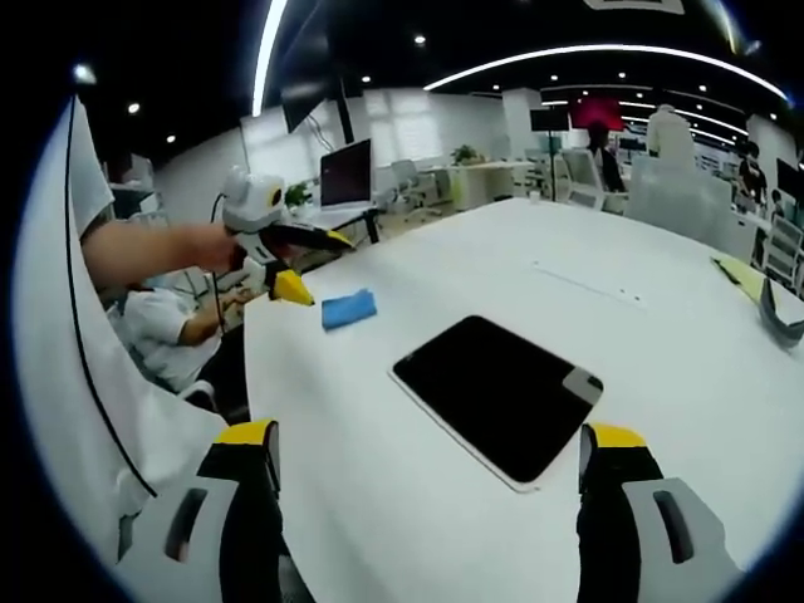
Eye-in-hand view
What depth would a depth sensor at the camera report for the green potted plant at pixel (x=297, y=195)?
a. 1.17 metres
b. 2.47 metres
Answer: b.
